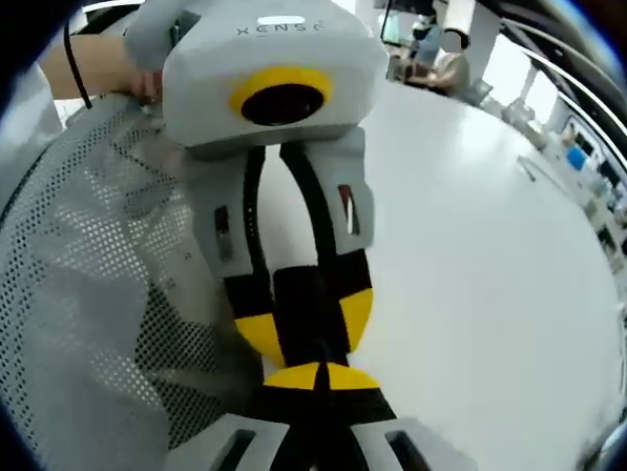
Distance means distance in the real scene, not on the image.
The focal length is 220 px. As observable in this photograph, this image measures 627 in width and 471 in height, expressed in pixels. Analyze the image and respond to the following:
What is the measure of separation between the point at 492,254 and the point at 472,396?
156mm

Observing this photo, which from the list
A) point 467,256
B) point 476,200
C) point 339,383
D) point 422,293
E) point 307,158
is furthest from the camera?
point 476,200

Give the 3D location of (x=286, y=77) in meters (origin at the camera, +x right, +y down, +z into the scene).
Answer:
(-0.006, -0.036, 0.040)

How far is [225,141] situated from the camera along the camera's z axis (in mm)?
74

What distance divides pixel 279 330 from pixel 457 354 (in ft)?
0.47

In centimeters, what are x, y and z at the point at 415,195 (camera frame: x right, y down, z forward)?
(11.6, -4.8, 23.4)

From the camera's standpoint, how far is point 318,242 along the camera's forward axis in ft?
0.37

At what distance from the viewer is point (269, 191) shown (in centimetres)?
22.0

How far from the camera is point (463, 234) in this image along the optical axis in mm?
204

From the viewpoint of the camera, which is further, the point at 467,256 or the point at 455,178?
the point at 455,178

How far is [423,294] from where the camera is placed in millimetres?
163

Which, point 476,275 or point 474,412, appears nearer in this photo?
point 474,412

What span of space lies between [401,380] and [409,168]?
0.807 ft

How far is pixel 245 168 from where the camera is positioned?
9.0 cm

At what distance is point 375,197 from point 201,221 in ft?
0.59

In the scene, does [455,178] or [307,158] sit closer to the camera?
[307,158]

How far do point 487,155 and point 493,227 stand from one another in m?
0.26

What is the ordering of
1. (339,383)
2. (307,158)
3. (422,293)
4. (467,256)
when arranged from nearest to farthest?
1. (339,383)
2. (307,158)
3. (422,293)
4. (467,256)

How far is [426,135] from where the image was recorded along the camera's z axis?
0.34 m

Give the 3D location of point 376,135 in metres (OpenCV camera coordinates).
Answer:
(0.097, -0.159, 0.313)

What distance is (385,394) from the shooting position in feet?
0.39

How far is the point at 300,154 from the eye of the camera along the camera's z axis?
0.317 ft

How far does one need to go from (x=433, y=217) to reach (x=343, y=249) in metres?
0.16
